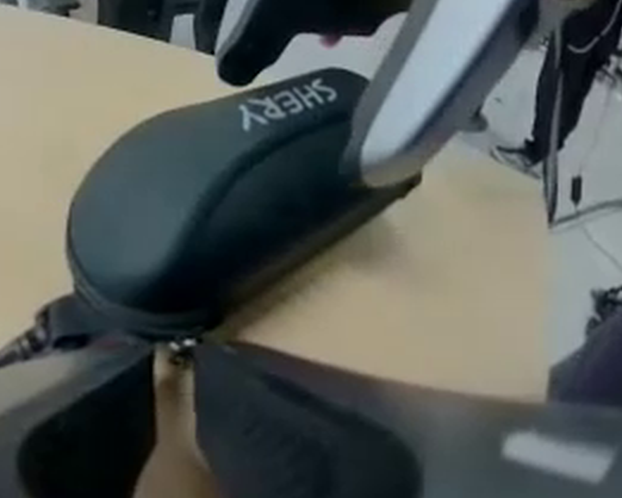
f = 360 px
(1) Which of the point at (423,282) or the point at (418,53) is the shorter distance from the camera?
Solution: the point at (418,53)
(2) which one is more distant the point at (468,158) or the point at (22,187)
Solution: the point at (468,158)
(3) Would the point at (201,165) be farther from the viewpoint than the point at (334,108)? True or false?
Solution: false
(4) Tell me the distance between the camera and the point at (277,325).
Solution: 141mm
(5) The point at (277,325) to the point at (201,165), how far?
Solution: 70mm
